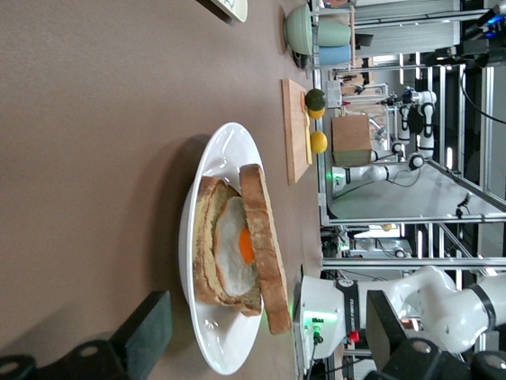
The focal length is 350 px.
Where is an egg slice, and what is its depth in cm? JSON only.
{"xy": [232, 248], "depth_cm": 30.8}
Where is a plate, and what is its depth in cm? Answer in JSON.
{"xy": [225, 332], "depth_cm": 31.3}
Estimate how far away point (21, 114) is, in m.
0.146
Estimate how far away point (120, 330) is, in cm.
11.7
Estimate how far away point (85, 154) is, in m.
0.181
